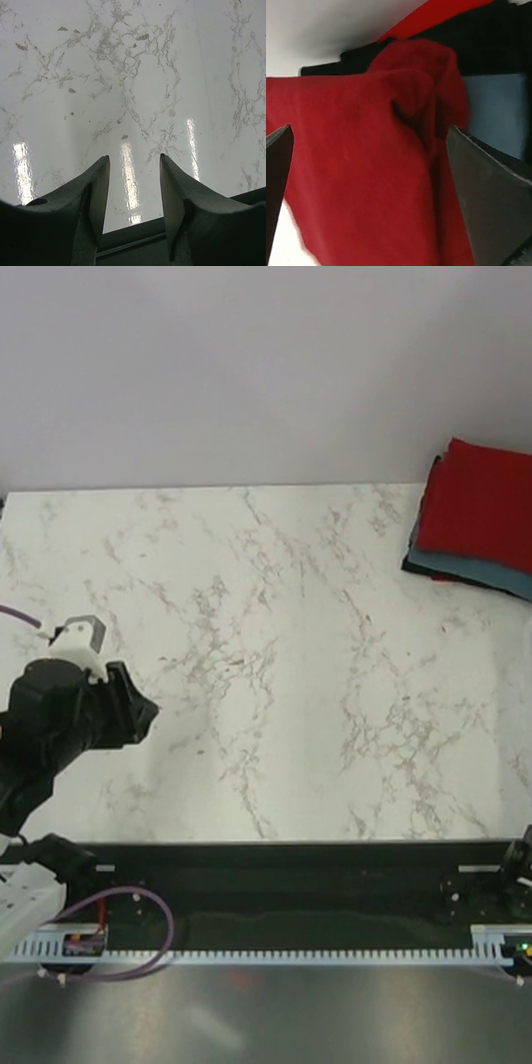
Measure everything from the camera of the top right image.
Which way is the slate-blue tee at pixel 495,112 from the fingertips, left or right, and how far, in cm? 8 cm right
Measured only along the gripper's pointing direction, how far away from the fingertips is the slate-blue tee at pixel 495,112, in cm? around 3 cm
